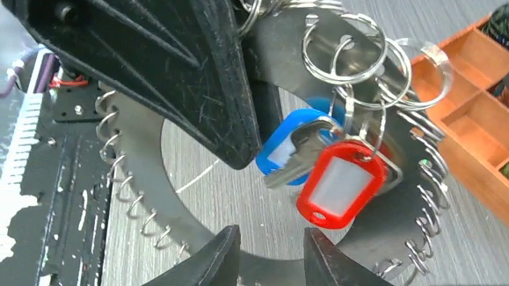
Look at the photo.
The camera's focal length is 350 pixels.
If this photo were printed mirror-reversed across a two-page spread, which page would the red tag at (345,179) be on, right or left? left
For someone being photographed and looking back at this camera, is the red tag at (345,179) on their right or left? left
